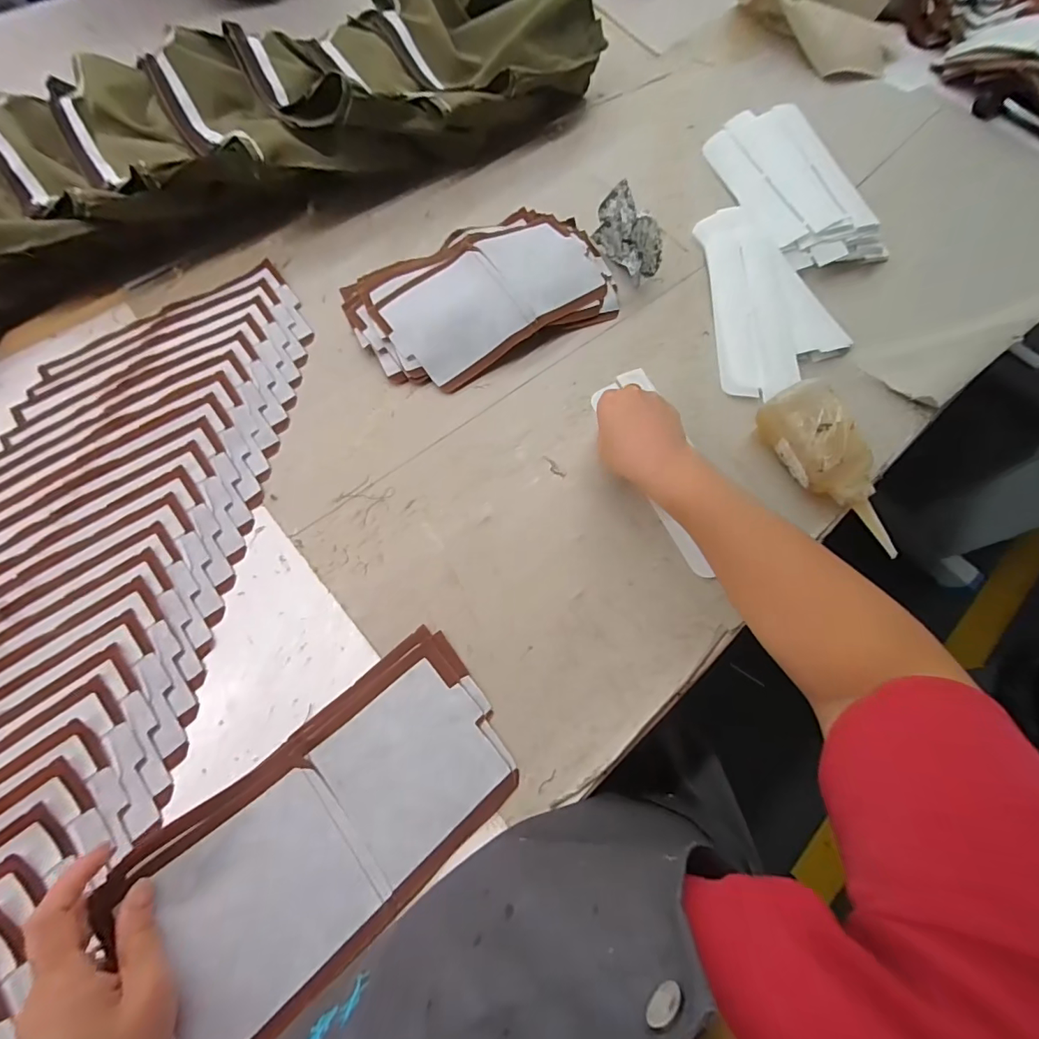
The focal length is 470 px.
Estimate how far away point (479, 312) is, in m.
0.484
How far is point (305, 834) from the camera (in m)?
0.300
